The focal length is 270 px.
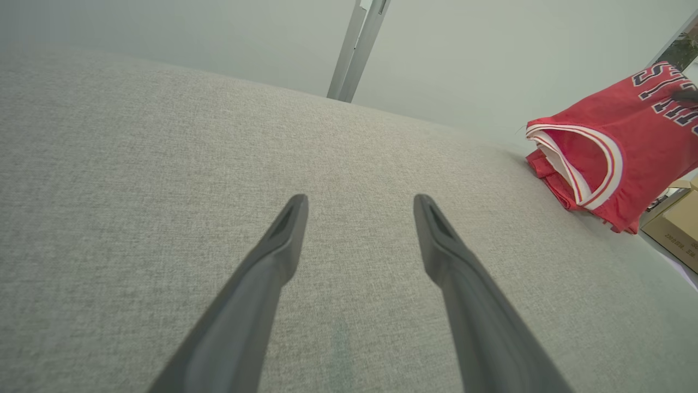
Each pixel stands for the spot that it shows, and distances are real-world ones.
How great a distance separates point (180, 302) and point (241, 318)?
90 millimetres

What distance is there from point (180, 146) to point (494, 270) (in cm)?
26.9

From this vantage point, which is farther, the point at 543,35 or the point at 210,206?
the point at 543,35

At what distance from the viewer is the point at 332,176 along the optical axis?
9.10 inches

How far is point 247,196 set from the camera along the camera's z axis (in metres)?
0.184

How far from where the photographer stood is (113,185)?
0.155 metres

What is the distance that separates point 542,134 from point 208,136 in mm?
468

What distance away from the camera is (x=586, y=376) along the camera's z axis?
0.183m

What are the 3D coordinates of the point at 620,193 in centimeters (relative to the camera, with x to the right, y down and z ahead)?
(36.9, 0.8, 34.7)

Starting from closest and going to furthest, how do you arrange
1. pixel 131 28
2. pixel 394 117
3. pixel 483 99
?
pixel 394 117 < pixel 131 28 < pixel 483 99

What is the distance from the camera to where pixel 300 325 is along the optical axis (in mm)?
137

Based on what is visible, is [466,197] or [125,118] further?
[466,197]

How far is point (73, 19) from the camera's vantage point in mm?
445

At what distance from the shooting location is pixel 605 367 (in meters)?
0.196

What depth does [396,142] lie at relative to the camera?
0.333 meters

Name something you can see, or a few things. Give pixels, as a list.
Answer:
- cardboard box (673, 234)

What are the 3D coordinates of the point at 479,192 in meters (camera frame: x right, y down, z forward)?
(0.150, 0.006, 0.306)

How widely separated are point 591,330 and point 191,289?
307 mm
